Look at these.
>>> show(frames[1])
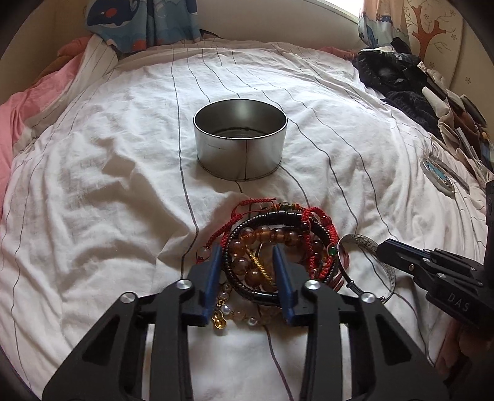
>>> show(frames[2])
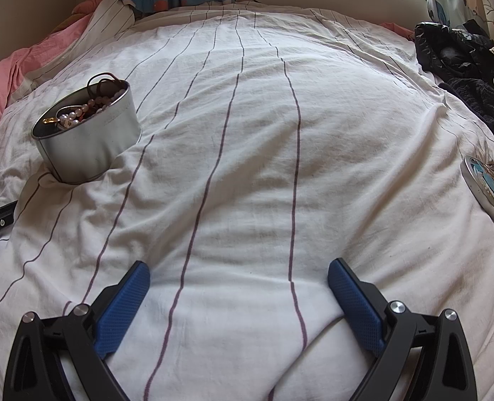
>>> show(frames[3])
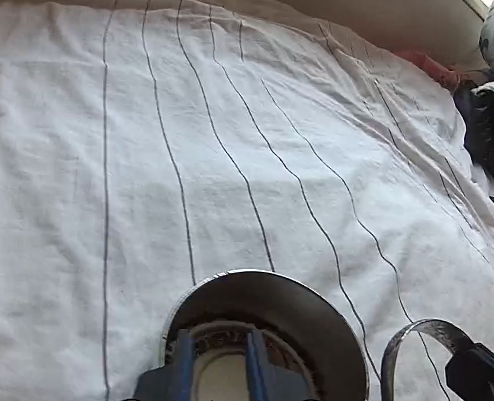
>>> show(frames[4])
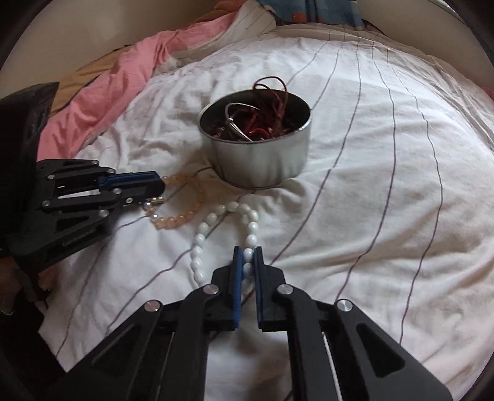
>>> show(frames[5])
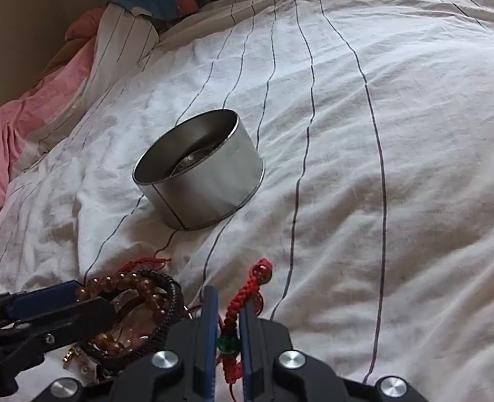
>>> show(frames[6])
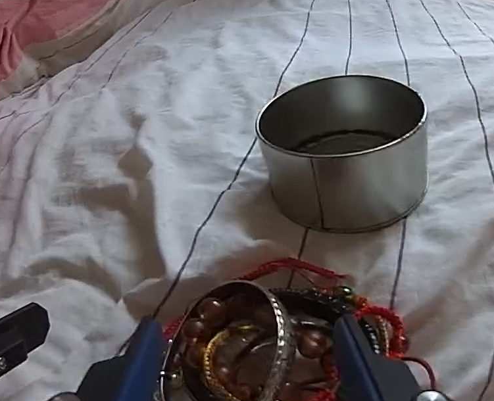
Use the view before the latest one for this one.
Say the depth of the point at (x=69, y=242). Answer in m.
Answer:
0.277
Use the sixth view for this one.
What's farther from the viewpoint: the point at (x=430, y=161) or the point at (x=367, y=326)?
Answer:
point at (x=430, y=161)
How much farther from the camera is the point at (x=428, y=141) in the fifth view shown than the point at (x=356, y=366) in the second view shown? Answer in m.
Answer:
0.128
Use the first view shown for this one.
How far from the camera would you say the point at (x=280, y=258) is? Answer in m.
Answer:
0.098
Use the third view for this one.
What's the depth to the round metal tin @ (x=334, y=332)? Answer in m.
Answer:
0.170
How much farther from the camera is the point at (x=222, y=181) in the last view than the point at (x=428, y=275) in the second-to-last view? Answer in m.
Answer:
0.114
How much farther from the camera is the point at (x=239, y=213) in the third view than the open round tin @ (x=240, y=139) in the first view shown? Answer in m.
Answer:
0.107
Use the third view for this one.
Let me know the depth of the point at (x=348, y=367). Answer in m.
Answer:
0.159
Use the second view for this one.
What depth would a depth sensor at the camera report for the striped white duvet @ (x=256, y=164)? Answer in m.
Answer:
0.140
